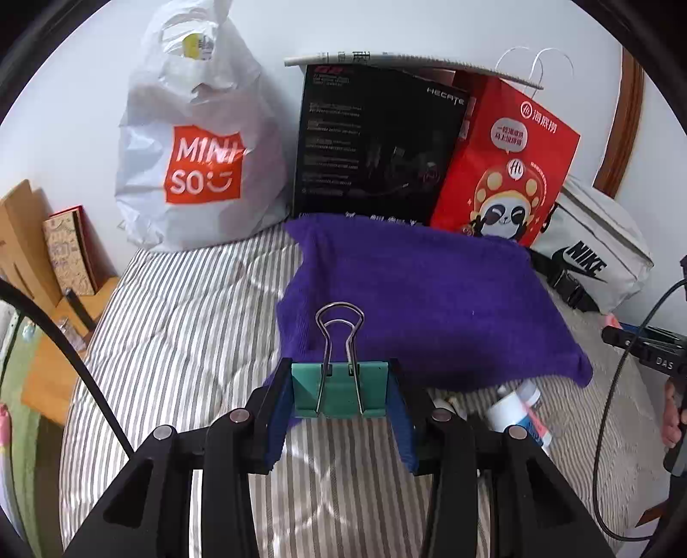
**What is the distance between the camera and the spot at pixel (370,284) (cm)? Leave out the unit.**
29.1

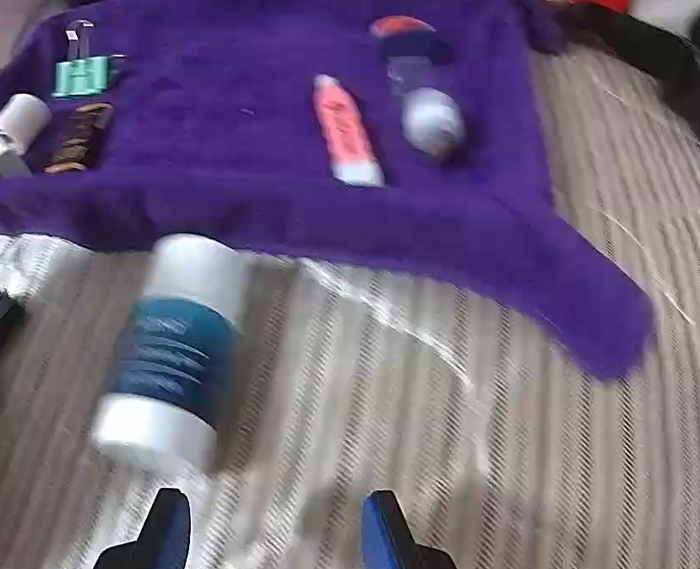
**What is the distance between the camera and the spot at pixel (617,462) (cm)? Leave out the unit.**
14.8

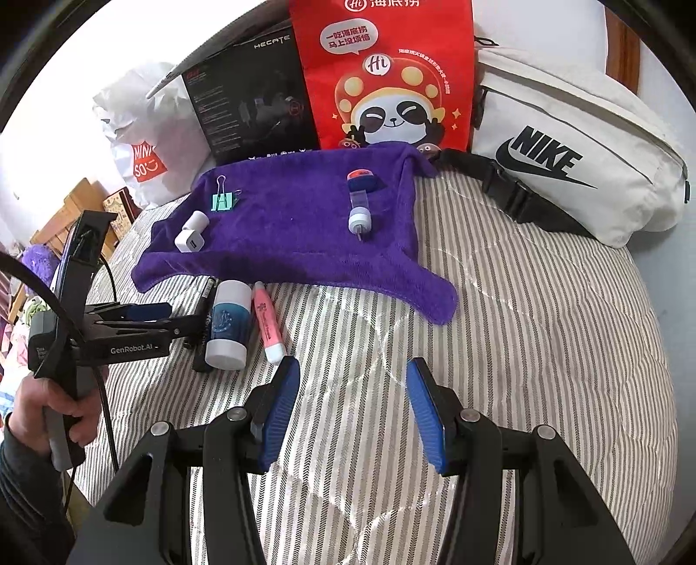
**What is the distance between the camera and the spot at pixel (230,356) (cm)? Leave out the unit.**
19.1

